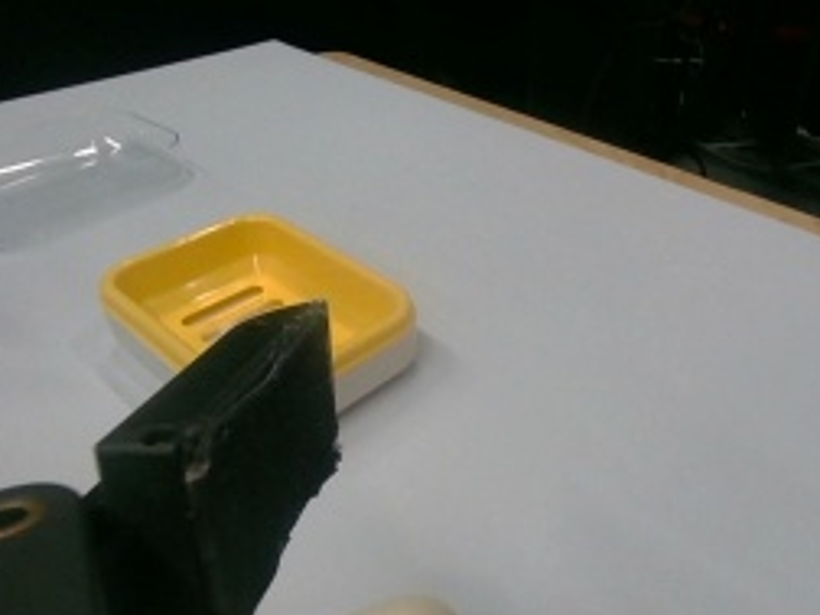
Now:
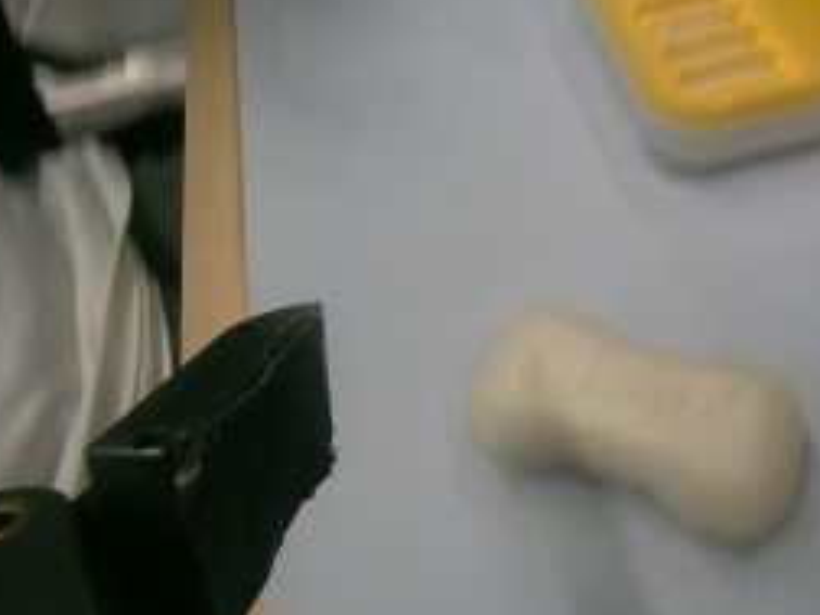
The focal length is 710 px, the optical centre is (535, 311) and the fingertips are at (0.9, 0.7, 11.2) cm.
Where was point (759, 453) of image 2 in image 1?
out of view
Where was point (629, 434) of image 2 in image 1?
out of view
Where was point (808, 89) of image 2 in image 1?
[359, 346]
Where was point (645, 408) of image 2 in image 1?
out of view
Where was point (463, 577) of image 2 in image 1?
out of view
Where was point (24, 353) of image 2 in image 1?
out of view
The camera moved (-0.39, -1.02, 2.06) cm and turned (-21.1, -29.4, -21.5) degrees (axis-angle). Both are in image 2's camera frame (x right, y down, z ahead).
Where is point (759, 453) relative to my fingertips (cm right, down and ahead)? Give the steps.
Same point in image 1: out of view, so can't triangulate
Estimated depth ≈ 18.1 cm
Right of the camera = (x − centre x) × depth / focal length = (759 − 535) × 18.1 / 710 = 5.7 cm
Down from the camera = (y − centre y) × depth / focal length = (453 − 311) × 18.1 / 710 = 3.6 cm
Offset = (right, down, depth) − fingertips = (5.7, 3.6, 18.1) − (0.9, 0.7, 11.2) = (4.8, 2.9, 6.9) cm
Is that point where the fingertips would close? no
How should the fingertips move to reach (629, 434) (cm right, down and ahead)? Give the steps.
Same point in image 1: out of view, so can't triangulate
Estimated depth ≈ 18.6 cm
Right of the camera = (x − centre x) × depth / focal length = (629 − 535) × 18.6 / 710 = 2.5 cm
Down from the camera = (y − centre y) × depth / focal length = (434 − 311) × 18.6 / 710 = 3.2 cm
Offset = (right, down, depth) − fingertips = (2.5, 3.2, 18.6) − (0.9, 0.7, 11.2) = (1.6, 2.5, 7.4) cm
Is that point where the fingertips would close? no
